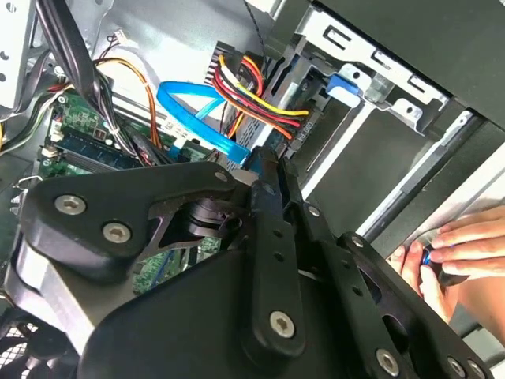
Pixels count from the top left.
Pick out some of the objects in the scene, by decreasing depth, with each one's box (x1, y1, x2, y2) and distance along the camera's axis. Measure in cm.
- green circuit board: [133, 250, 184, 295], 40.5 cm
- green circuit board: [38, 159, 89, 179], 31.5 cm
- black cable bundle: [2, 94, 52, 151], 28.9 cm
- green circuit board: [51, 92, 175, 149], 28.7 cm
- black cable bundle: [0, 50, 50, 120], 20.6 cm
- multicolored power cable: [212, 55, 309, 139], 15.9 cm
- black cable bundle: [36, 0, 171, 164], 15.7 cm

